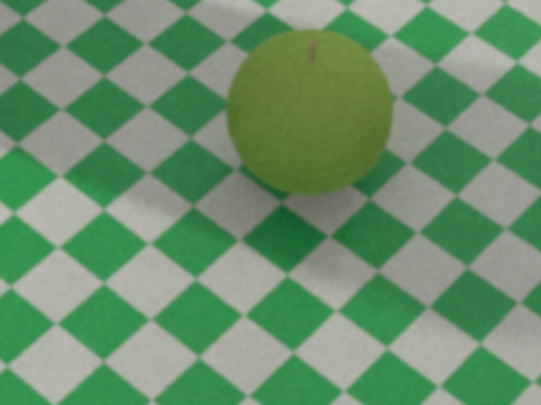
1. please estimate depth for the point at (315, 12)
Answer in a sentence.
The point at (315, 12) has a depth from the camera of 0.764 m.
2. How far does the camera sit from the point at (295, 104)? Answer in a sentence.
As far as I can tell, the point at (295, 104) is 0.655 m from the camera.
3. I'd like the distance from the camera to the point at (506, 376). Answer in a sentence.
In camera coordinates, the point at (506, 376) has a depth of 0.649 m.
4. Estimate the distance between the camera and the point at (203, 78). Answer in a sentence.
From where the picture was taken, the point at (203, 78) is about 0.739 m away.
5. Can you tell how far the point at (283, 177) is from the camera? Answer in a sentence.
The image puts the point at (283, 177) at a depth of 0.670 m.
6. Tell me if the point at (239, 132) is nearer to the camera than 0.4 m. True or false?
false
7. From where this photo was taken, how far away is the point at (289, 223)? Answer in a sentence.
The scene depth at the point at (289, 223) is 0.692 m.
